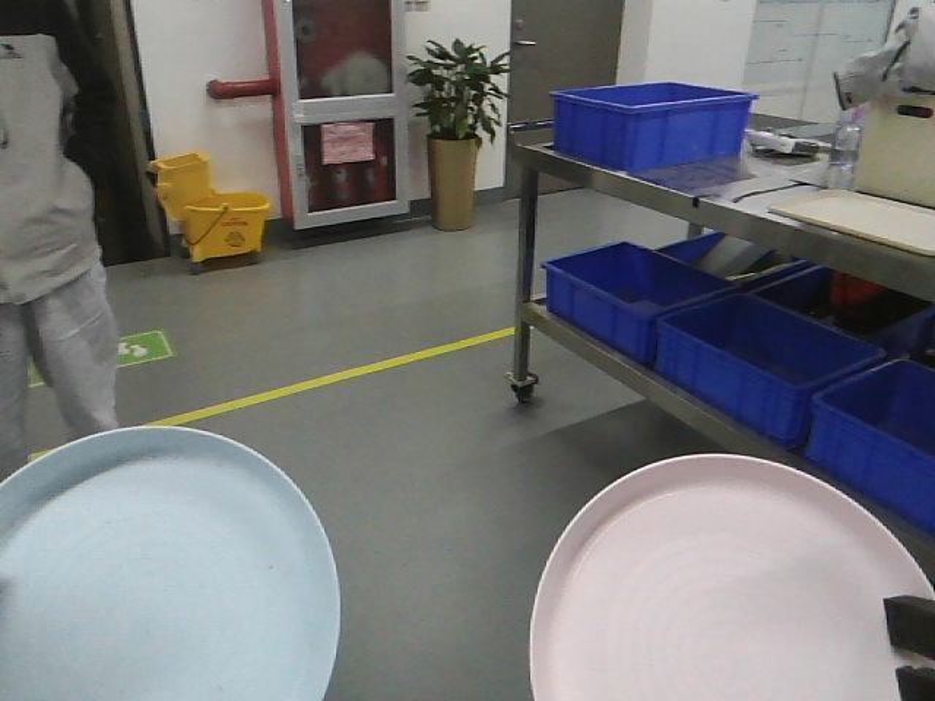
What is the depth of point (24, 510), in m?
0.349
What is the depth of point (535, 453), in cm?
224.6
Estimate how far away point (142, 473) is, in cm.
37.1
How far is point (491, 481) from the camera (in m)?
2.146
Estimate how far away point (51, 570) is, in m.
0.344
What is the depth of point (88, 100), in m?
1.584
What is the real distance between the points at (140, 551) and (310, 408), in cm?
213.0
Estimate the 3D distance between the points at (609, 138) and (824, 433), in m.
0.892
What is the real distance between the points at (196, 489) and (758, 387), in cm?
147.9
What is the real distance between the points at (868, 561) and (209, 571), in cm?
32.0
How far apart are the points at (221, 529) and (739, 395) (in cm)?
154.5
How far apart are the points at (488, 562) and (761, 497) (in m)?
1.528
